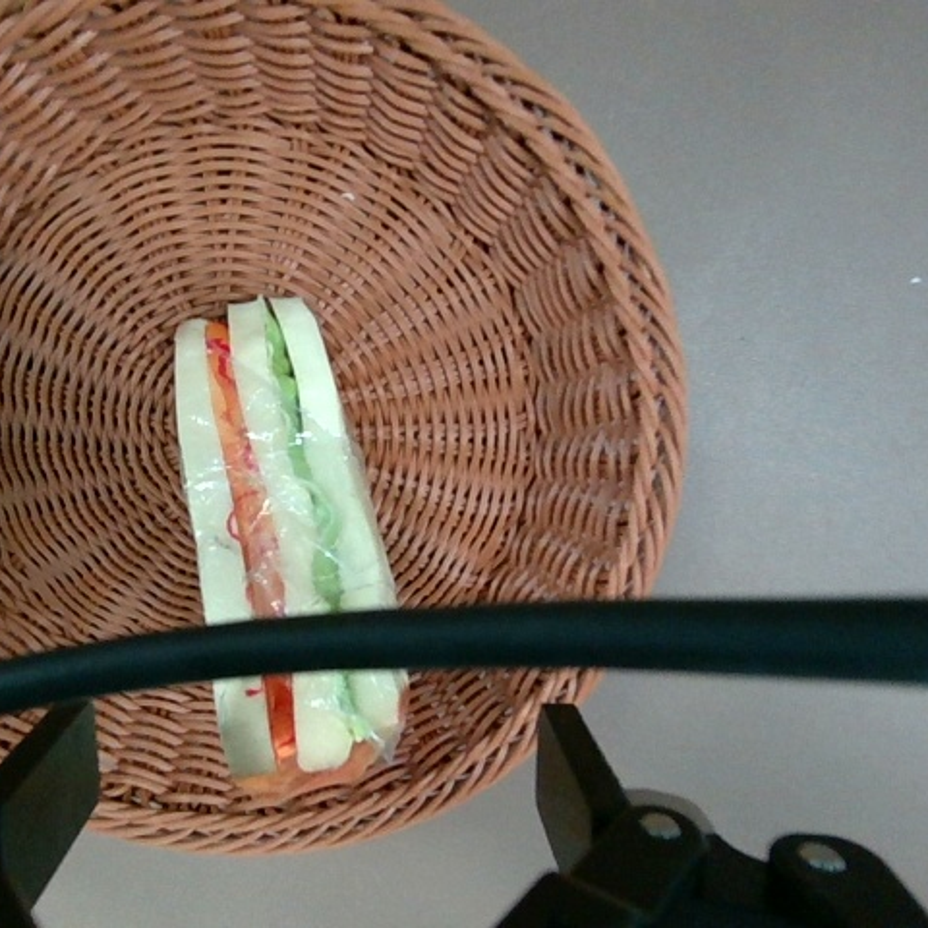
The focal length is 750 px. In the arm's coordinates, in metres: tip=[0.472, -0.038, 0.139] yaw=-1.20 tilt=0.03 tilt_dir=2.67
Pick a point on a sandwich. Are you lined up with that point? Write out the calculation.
Sandwich: at (283, 561)
Where the gripper would land: (328, 680)
Offset right in the image ≈ -0.014 m
Offset up in the image ≈ 0.022 m
Image right, in the arm's axes = (cos(yaw), sin(yaw)) = (cos(-1.20), sin(-1.20)) = (0.362, -0.932)
Image up, in the arm's axes = (-sin(yaw), cos(yaw)) = (0.932, 0.362)
Move = offset right * image right + offset up * image up = -0.014 * (0.362, -0.932) + 0.022 * (0.932, 0.362) = (0.015, 0.021) m
Target = tip + move = (0.472, -0.038) + (0.015, 0.021) = (0.487, -0.017) m
Length of the move = sqrt(0.015^2 + 0.021^2) = 0.026 m
Lined up (within 0.02 m)? 0.026 >= 0.02, so no
